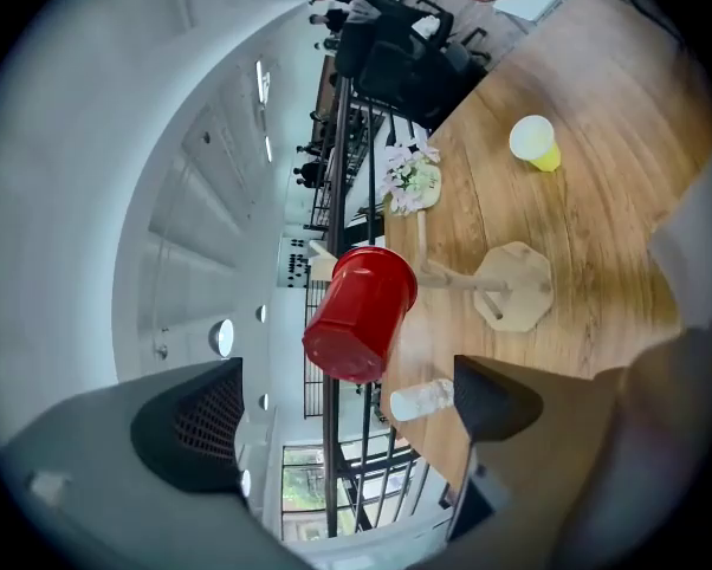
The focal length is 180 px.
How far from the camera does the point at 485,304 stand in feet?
1.000

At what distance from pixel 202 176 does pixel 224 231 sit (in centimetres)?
209.2

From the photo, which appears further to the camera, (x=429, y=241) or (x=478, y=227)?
(x=429, y=241)

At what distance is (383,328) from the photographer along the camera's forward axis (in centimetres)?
9.0

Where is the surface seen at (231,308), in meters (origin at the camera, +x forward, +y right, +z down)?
(5.163, -4.120, 0.810)

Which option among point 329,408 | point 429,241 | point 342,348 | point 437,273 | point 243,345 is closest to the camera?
point 342,348

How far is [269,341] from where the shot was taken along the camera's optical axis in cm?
583.8

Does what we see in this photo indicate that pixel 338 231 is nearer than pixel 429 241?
No

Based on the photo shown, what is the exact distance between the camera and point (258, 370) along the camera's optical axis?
5.412 meters

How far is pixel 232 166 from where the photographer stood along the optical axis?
12.073 feet

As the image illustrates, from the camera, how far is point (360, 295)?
0.097 metres

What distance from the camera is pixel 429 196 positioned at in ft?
1.429

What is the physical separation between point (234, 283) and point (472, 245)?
680.2 centimetres

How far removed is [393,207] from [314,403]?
24.647ft

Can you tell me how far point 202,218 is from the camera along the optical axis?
10.490 feet

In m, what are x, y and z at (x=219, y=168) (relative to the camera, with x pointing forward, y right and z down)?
(3.115, -3.282, -2.770)

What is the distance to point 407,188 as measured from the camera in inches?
15.26

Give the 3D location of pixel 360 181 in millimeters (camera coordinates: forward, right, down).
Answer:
(3705, 105, -2372)

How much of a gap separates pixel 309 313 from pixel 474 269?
6.497m

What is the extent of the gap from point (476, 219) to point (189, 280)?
467.1cm

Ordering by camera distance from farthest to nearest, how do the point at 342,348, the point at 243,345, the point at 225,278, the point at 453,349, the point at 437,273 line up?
the point at 243,345 → the point at 225,278 → the point at 453,349 → the point at 437,273 → the point at 342,348

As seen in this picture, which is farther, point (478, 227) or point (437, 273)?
point (478, 227)

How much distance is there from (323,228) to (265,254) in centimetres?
247.4
